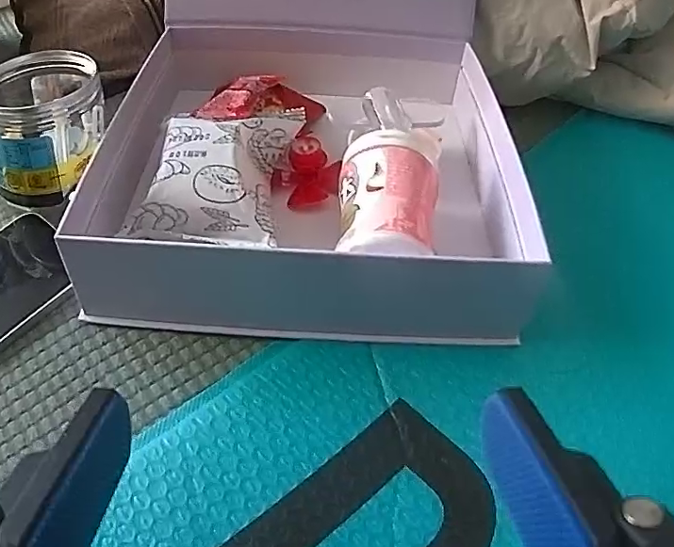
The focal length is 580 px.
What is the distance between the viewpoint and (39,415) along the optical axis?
0.239 m

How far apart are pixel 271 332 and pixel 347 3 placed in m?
0.242

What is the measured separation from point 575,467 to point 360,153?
23.0cm

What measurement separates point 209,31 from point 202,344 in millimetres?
236

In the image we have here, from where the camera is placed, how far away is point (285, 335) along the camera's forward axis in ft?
0.919

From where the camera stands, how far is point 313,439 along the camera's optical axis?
24.6cm

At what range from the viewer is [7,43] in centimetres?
46.5

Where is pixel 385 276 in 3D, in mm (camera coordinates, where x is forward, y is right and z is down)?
(251, 21, 1)

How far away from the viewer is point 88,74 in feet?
1.047

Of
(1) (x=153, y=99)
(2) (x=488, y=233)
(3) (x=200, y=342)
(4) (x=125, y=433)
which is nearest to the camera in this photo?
(4) (x=125, y=433)

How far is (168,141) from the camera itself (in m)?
0.301

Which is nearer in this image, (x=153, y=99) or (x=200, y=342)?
(x=200, y=342)

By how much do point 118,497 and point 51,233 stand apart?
165 millimetres

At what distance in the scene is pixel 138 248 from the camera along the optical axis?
0.781 feet

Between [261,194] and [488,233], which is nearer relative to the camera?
[261,194]

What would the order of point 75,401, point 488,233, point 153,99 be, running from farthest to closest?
point 153,99 > point 488,233 > point 75,401

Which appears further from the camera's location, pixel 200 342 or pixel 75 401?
pixel 200 342

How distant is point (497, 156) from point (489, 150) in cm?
1.4

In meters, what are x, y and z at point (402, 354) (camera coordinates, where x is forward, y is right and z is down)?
(0.280, 0.032, 0.040)

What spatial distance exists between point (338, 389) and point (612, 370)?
14.6 cm

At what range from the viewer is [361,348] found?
0.917 feet

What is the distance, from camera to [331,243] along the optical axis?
323 millimetres

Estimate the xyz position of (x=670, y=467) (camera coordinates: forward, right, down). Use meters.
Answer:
(0.244, 0.167, 0.099)
